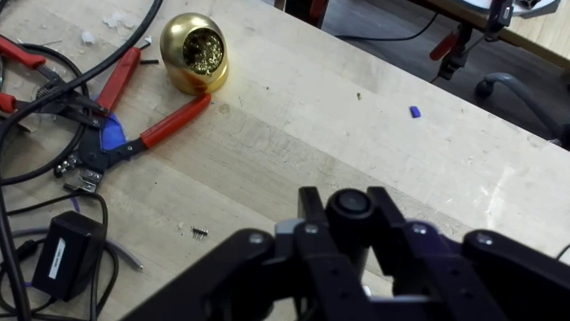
The photo shows the black marker located at [352, 207], relative to the black adapter located at [69, 254], on the right.
In this shot, the vertical image direction of the black marker located at [352, 207] with respect to the gold tip cleaner located at [195, 52] is down.
To reach the gold tip cleaner located at [195, 52], the black marker located at [352, 207] would have to move horizontally in the image, toward the left.
The gold tip cleaner located at [195, 52] is the target; the vertical direction the black adapter located at [69, 254] needs to travel in the image is up.
Pushing the black marker located at [352, 207] to the black adapter located at [69, 254] moves it, in depth from the camera, farther
toward the black marker located at [352, 207], the camera-relative depth direction for the gold tip cleaner located at [195, 52]: closer
